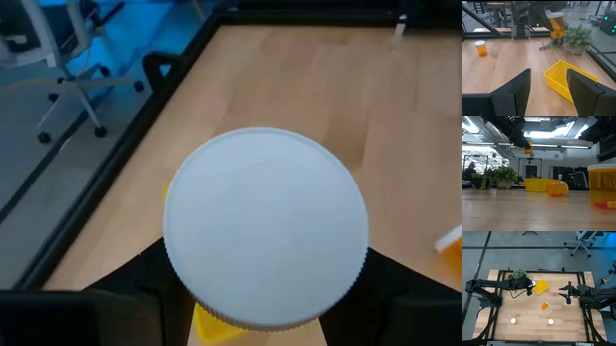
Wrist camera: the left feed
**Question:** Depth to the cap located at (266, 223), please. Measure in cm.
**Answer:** 6.7 centimetres

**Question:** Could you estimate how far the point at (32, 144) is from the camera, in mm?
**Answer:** 1824 millimetres

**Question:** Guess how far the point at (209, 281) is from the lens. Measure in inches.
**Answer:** 2.5 inches

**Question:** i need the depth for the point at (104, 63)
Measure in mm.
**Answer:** 2221 millimetres

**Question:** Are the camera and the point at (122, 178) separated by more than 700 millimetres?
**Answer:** no

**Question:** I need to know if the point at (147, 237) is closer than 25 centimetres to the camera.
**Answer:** no

